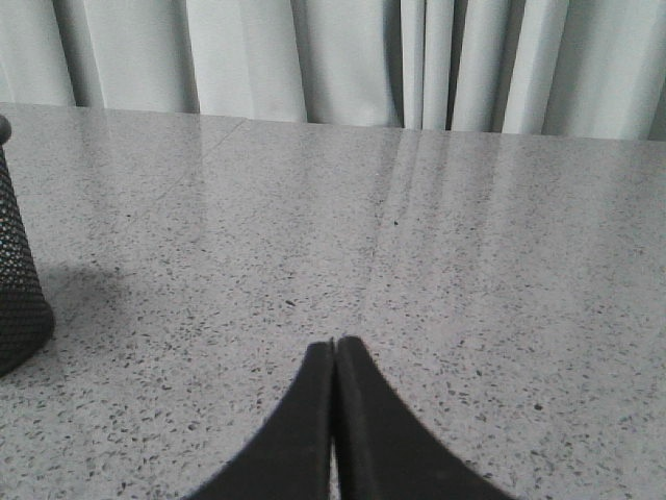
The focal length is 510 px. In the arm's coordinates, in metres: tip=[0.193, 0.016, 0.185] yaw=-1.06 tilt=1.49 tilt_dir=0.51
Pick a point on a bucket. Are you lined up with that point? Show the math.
Bucket: pixel (16, 282)
Going straight down, the gripper lands: below the picture
Error right in the picture ≈ -0.136 m
Error up in the picture ≈ 0.099 m
Picture right, in the arm's axes = (cos(yaw), sin(yaw)) = (cos(-1.06), sin(-1.06)) = (0.489, -0.872)
Picture up, in the arm's axes = (-sin(yaw), cos(yaw)) = (0.872, 0.489)
Move = error right × picture right + error up × picture up = -0.136 × (0.489, -0.872) + 0.099 × (0.872, 0.489) = (0.020, 0.167) m
Target = tip + move = (0.193, 0.016) + (0.020, 0.167) = (0.213, 0.183) m
Length of the move = √(0.020² + 0.167²) = 0.168 m
Lined up (within 0.02 m)? 0.168 ≥ 0.02, so no
